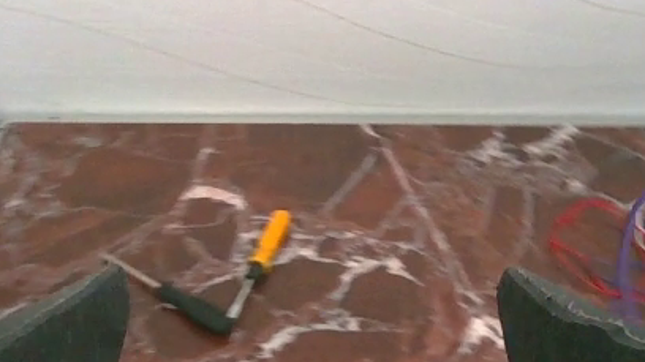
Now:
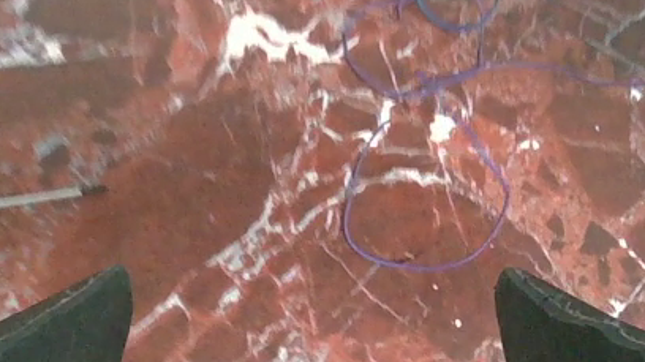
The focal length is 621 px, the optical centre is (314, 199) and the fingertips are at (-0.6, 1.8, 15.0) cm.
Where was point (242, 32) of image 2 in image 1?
[478, 327]
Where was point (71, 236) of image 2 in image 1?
out of view
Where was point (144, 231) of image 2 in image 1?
out of view
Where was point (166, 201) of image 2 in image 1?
out of view
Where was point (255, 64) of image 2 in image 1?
[487, 349]
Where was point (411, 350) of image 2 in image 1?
out of view
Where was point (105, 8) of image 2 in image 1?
[387, 303]
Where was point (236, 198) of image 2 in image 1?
out of view
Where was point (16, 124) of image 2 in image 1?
out of view
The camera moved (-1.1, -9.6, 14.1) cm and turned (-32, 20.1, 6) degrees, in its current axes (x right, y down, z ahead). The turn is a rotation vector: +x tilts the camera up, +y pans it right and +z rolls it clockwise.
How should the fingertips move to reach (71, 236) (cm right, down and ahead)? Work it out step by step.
Match in image 1: out of view, so can't triangulate
Depth by eye ≈ 30.9 cm
Right of the camera = (x − centre x) × depth / focal length = (71 − 314) × 30.9 / 621 = -12.1 cm
Down from the camera = (y − centre y) × depth / focal length = (236 − 199) × 30.9 / 621 = 1.8 cm
Offset = (right, down, depth) − fingertips = (-12.1, 1.8, 30.9) − (-0.6, 1.8, 15.0) = (-11.5, 0.0, 15.9) cm
Is that point where the fingertips would close? no
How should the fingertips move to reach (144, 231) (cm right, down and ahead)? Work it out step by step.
Match in image 1: out of view, so can't triangulate
Depth by eye ≈ 32.1 cm
Right of the camera = (x − centre x) × depth / focal length = (144 − 314) × 32.1 / 621 = -8.8 cm
Down from the camera = (y − centre y) × depth / focal length = (231 − 199) × 32.1 / 621 = 1.7 cm
Offset = (right, down, depth) − fingertips = (-8.8, 1.7, 32.1) − (-0.6, 1.8, 15.0) = (-8.2, -0.1, 17.1) cm
Is that point where the fingertips would close? no
